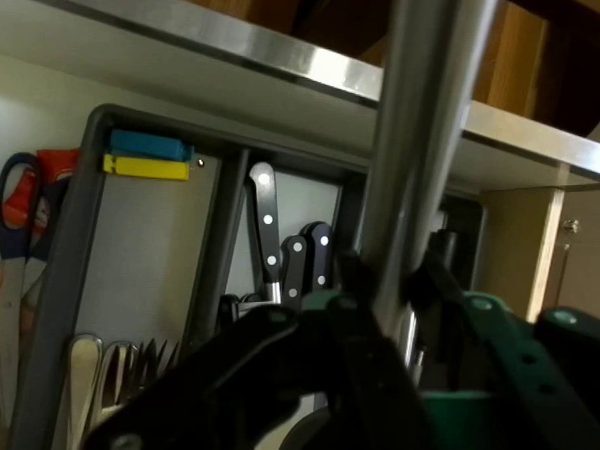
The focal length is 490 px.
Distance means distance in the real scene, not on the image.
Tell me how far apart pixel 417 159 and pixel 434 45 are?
30 millimetres

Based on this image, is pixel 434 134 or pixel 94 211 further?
pixel 94 211

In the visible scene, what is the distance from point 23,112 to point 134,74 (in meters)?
0.10

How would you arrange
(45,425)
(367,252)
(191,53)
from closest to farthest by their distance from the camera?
(367,252) < (191,53) < (45,425)

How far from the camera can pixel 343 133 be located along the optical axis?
0.37 meters

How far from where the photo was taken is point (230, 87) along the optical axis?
12.62 inches

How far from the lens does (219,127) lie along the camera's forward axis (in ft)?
1.29

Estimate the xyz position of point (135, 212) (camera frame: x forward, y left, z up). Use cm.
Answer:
(39.3, 13.2, 1.0)

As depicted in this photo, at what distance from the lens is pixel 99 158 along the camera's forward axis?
1.200 ft

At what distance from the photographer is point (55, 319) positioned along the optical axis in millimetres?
358

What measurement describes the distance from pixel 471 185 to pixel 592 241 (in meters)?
0.70

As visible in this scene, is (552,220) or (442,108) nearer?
(442,108)

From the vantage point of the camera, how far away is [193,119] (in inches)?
15.34

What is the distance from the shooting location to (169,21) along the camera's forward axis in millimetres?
256

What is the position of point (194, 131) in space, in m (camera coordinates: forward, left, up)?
(0.362, 0.078, 0.069)

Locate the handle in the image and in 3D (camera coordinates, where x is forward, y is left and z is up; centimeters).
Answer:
(426, 122), at (12.3, -3.1, 2.5)

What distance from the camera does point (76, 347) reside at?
1.247 ft

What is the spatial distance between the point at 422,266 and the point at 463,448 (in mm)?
78
